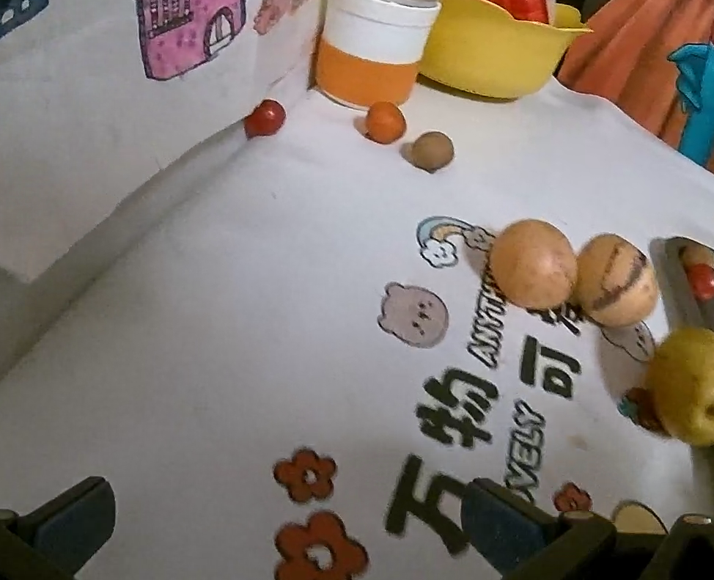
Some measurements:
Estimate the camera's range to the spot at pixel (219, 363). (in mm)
208
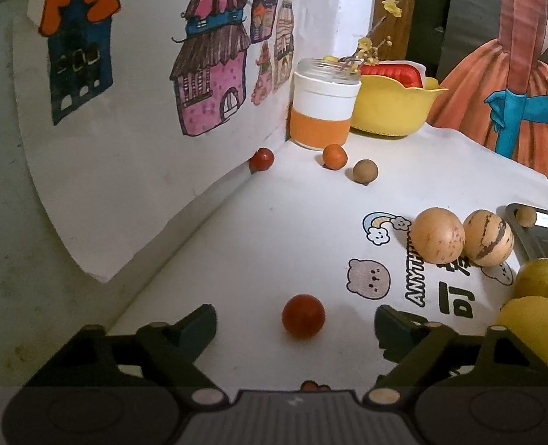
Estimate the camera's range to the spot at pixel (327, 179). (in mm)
314
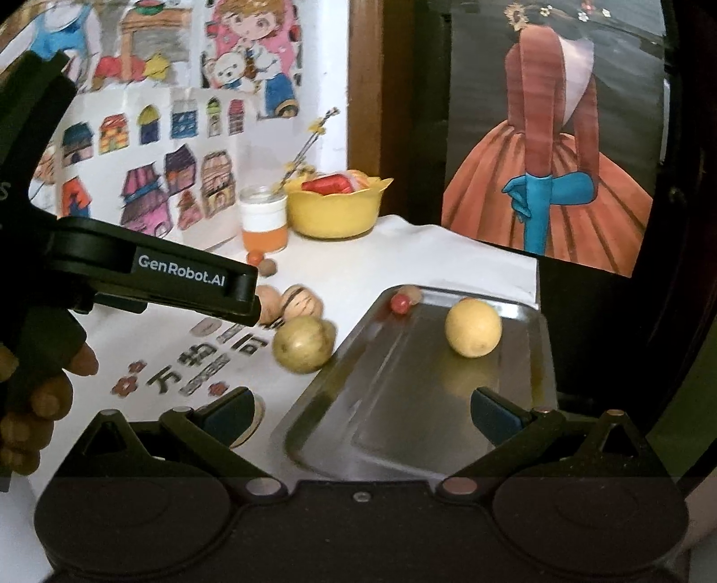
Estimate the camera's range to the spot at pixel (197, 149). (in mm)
413
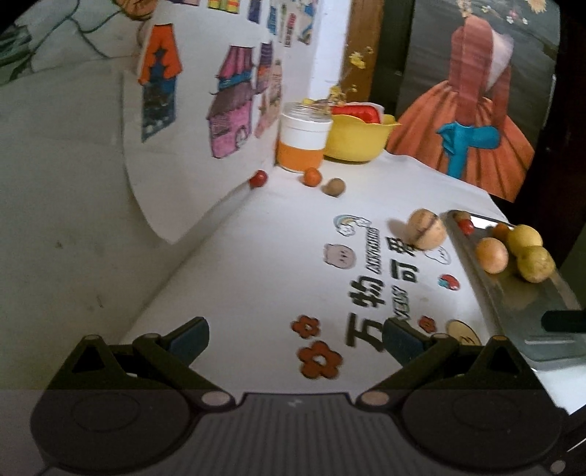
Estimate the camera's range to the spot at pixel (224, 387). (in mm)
152
